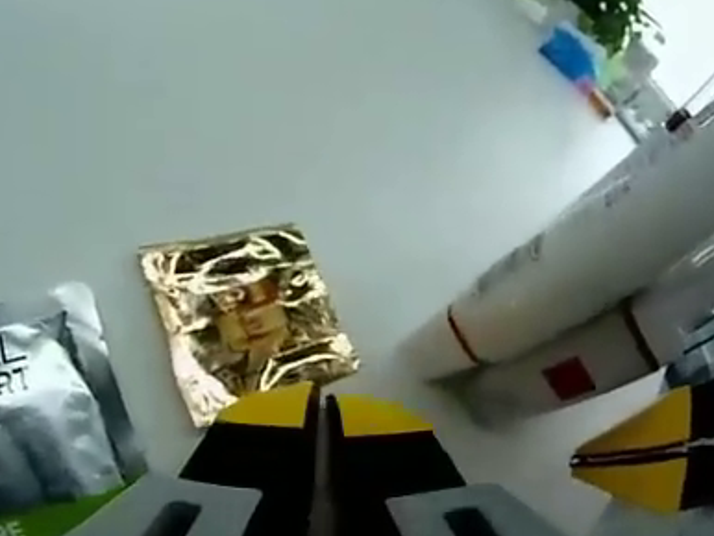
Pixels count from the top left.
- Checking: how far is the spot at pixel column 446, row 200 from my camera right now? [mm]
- Estimated at 215 mm.
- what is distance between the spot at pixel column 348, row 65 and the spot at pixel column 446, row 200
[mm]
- 113 mm or so.
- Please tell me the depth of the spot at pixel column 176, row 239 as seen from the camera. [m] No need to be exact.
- It's 0.13 m away.
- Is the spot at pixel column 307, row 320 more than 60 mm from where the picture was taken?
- Yes
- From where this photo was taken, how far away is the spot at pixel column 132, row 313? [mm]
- 110 mm from the camera.
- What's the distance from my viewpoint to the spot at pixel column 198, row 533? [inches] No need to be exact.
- 2 in.
